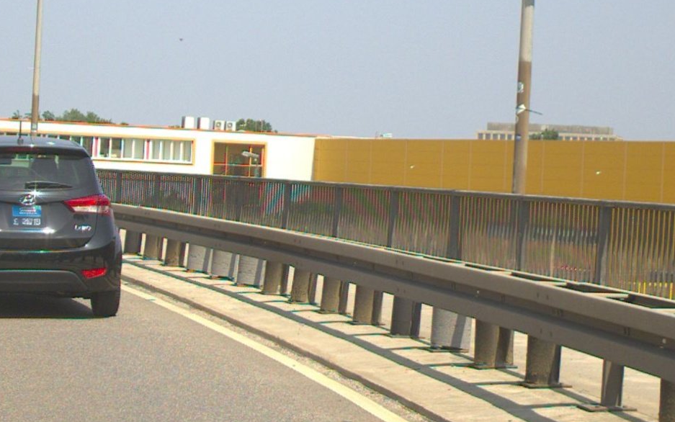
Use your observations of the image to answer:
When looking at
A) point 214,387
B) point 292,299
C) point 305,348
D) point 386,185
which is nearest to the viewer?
point 214,387

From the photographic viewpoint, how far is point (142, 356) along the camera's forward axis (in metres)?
17.6

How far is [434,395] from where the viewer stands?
14.3m

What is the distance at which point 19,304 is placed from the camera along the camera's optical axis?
22.9m

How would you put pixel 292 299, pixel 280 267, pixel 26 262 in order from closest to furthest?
pixel 26 262 → pixel 292 299 → pixel 280 267

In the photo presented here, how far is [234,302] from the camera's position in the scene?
22.7 m

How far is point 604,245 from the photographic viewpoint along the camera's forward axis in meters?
23.1

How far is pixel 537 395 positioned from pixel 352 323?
5.79 meters

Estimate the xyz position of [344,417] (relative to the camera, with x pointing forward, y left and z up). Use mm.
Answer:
(13636, -39, -1131)

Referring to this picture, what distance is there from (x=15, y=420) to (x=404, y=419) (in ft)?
6.97

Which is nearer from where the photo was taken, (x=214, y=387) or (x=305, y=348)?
(x=214, y=387)

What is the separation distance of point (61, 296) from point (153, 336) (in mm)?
2057

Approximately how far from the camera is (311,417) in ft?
45.1

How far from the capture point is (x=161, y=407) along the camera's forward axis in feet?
46.2

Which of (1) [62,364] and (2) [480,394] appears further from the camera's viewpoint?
(1) [62,364]

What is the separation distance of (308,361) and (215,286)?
7601 millimetres

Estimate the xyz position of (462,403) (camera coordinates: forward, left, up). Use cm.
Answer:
(1394, -70, -107)

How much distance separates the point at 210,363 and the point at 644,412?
4.71 m

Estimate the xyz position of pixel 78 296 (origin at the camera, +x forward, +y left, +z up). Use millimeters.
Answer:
(21548, 2264, -744)

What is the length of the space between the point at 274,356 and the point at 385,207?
13.5m

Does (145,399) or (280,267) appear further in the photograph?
(280,267)

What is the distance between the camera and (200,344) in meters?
18.8

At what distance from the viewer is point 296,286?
2358 centimetres
